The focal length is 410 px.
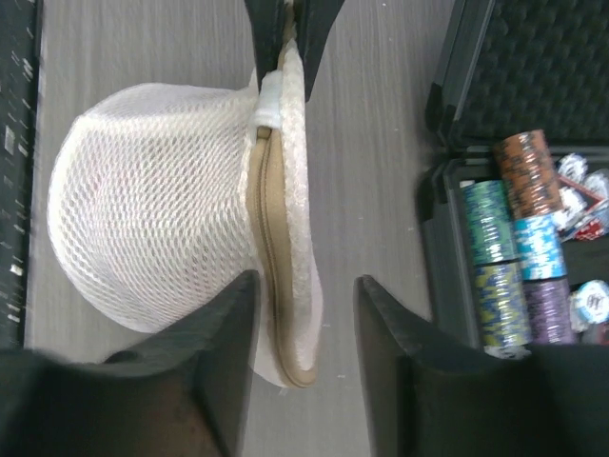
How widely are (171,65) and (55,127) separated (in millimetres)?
97

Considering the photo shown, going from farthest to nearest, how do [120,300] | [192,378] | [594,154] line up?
[594,154] > [120,300] > [192,378]

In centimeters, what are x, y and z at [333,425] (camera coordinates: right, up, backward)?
(2.4, -16.3, -33.7)

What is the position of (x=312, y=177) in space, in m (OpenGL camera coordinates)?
(0.007, 0.044, -0.358)

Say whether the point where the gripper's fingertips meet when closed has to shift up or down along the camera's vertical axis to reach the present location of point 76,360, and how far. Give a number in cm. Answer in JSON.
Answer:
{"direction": "down", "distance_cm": 6.9}

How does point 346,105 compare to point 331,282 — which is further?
point 346,105

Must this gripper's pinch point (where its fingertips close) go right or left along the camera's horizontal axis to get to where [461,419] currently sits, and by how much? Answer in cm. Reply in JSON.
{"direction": "right", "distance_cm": 1.9}

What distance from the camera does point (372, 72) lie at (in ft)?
1.29

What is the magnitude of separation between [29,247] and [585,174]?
0.49 meters

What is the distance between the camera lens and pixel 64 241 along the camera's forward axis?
205 millimetres

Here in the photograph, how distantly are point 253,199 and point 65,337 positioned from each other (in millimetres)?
222

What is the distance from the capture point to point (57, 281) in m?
0.28

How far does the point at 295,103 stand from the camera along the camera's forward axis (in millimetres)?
134

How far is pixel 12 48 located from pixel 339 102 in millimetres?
251

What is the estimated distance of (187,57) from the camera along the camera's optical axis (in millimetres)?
333

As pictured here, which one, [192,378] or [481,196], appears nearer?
[192,378]

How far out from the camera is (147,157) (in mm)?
188

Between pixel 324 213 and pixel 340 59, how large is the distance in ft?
0.48

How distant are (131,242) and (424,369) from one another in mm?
155

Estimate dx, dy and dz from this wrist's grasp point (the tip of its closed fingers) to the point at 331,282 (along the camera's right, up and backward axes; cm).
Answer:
(2.3, -2.6, -20.3)

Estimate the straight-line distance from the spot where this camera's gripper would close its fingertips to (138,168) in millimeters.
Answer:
98

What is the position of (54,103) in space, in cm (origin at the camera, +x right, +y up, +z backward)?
(-17.7, 8.9, -29.5)

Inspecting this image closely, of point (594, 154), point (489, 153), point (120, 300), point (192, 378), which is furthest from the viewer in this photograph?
point (594, 154)

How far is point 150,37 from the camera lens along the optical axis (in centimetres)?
32.4

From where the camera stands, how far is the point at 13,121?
284mm

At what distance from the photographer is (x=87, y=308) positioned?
0.937 ft

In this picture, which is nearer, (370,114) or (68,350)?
(68,350)
